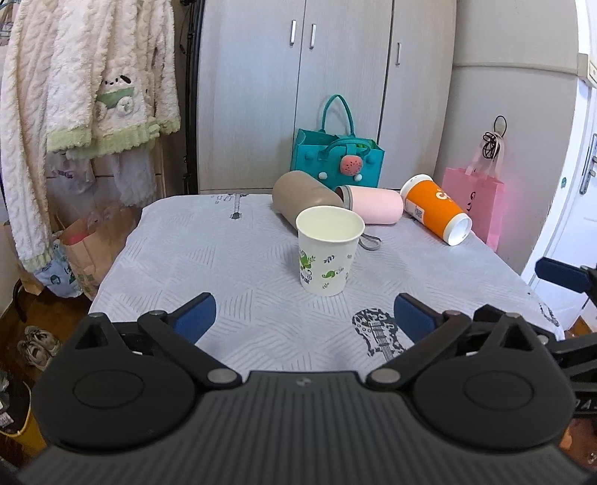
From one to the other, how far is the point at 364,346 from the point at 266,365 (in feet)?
0.299

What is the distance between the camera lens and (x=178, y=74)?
0.912 meters

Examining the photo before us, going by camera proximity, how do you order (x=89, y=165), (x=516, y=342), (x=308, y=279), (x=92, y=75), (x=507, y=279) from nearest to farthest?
(x=516, y=342) < (x=308, y=279) < (x=507, y=279) < (x=92, y=75) < (x=89, y=165)

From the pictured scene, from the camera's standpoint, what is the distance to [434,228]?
1.438 ft

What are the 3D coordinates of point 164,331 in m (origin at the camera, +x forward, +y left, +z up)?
(0.079, 0.045, -0.033)

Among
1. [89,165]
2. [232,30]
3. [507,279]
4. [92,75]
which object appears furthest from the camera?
[89,165]

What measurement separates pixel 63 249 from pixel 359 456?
104.8 cm

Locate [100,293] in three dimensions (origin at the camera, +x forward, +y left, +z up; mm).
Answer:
(237, 216, -67)

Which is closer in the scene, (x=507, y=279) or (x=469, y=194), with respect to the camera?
(x=507, y=279)

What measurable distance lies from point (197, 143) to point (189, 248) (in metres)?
0.687

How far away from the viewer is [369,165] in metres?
0.866

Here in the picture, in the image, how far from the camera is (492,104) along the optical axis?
807 millimetres

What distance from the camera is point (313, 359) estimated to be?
0.714 feet

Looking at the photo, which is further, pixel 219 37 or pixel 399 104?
pixel 399 104

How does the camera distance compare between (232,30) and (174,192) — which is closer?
(232,30)

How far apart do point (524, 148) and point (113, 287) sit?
1.102m

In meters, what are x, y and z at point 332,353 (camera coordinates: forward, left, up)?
(0.225, -0.027, -0.107)

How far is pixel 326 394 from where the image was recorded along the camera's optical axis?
5.4 cm

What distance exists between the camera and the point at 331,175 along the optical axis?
34.29 inches

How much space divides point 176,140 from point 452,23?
1354 millimetres

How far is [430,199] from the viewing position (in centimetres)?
44.9

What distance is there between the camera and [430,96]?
100.6 centimetres

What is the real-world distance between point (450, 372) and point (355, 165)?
0.822 metres
